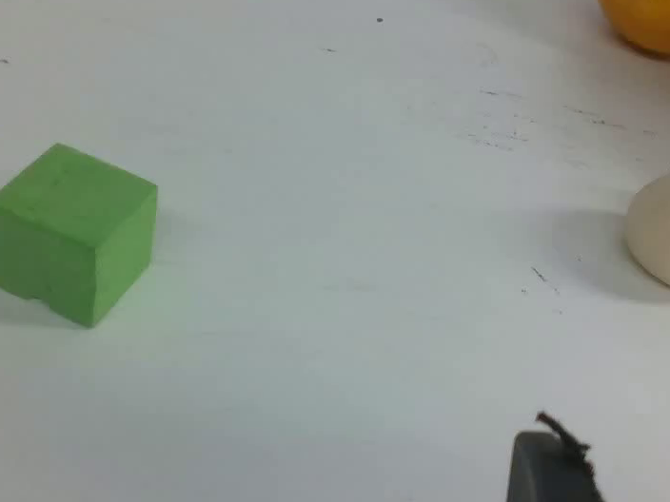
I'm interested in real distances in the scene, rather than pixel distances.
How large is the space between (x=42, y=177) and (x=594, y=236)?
21.4 centimetres

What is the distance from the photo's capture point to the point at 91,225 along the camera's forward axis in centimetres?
23.9

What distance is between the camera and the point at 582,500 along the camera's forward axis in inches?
3.65

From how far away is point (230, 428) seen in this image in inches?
9.47

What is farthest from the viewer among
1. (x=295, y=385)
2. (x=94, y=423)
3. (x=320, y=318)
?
(x=320, y=318)

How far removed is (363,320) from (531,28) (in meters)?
0.259

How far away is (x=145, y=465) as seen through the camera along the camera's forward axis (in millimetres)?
225

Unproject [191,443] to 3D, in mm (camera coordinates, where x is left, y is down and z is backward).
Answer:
(39, 53, -234)

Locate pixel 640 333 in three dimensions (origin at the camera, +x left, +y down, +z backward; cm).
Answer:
(-10.9, 3.0, -31.2)

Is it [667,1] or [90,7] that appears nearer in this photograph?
[90,7]

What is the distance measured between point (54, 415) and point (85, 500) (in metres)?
0.027

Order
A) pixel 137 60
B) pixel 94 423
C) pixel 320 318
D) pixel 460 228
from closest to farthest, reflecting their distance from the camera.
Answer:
pixel 94 423
pixel 320 318
pixel 460 228
pixel 137 60

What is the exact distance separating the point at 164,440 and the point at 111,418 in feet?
0.052

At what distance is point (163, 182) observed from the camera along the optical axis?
1.019 feet

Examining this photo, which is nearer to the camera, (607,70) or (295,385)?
(295,385)

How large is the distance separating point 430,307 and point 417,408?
45 mm

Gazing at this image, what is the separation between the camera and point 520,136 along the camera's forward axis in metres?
0.391

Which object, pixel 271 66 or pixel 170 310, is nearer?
pixel 170 310

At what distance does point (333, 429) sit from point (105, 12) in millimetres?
233

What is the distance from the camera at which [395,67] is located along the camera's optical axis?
0.410m

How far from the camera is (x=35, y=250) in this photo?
243mm

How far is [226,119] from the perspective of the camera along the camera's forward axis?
34.8 centimetres

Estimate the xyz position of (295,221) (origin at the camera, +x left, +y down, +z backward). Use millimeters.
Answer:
(14, -11, -312)
